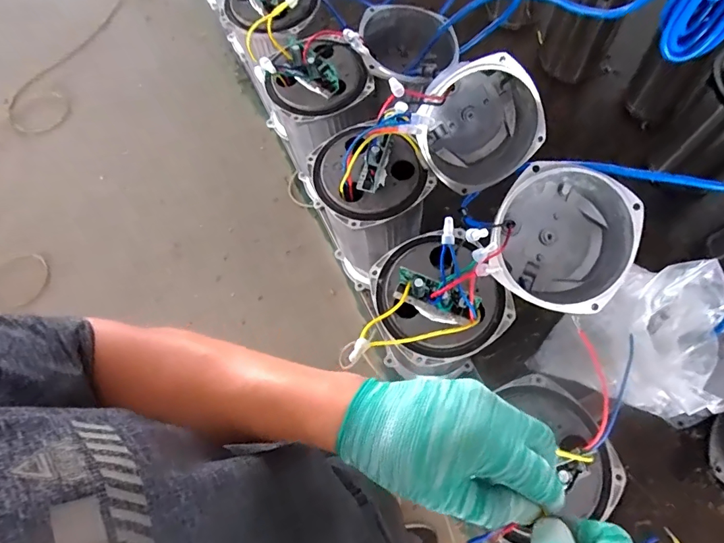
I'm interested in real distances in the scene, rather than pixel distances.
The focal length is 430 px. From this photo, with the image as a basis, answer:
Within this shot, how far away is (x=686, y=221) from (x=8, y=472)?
3.052 feet

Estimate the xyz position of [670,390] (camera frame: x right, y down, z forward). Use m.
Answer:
(0.326, 0.125, 0.420)

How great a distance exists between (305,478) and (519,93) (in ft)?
1.503

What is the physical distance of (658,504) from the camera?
0.552 metres

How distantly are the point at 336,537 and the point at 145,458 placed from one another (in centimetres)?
16.3

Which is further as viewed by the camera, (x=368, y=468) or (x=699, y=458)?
(x=699, y=458)

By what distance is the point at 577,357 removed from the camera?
539 millimetres

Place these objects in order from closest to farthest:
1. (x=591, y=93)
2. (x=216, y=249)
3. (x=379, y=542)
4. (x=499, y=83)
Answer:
(x=379, y=542)
(x=499, y=83)
(x=591, y=93)
(x=216, y=249)

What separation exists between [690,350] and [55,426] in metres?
0.589

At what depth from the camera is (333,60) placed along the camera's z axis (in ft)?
1.795

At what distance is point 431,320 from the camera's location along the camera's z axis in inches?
16.18

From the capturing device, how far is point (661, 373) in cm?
43.6

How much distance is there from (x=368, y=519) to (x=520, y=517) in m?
0.162

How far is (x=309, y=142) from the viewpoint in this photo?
0.580m

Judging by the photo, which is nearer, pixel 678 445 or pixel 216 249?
pixel 678 445

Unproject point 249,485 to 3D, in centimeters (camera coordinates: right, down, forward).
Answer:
(-6.7, 13.0, 26.8)

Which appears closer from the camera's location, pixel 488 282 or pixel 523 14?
pixel 488 282

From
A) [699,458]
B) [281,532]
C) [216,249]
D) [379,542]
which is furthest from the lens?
[216,249]

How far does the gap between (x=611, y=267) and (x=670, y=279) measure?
0.142 metres

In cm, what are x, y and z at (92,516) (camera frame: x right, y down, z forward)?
(-11.4, 10.5, 19.4)

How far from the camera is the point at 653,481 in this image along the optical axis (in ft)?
1.861

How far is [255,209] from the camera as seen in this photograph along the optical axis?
182.8cm

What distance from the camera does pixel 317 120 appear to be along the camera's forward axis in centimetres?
53.8
